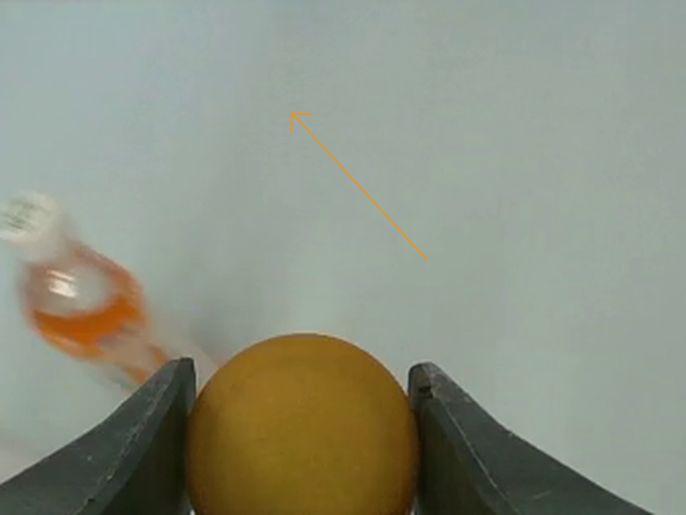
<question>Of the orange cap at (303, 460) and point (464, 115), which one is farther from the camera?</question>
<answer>point (464, 115)</answer>
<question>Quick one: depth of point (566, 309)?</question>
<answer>0.503 meters</answer>
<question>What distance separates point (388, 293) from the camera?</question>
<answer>0.540 meters</answer>
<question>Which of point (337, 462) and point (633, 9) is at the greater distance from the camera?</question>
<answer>point (633, 9)</answer>
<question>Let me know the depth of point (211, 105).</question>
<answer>0.687 meters</answer>
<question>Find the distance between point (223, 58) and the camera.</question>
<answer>0.718 meters</answer>
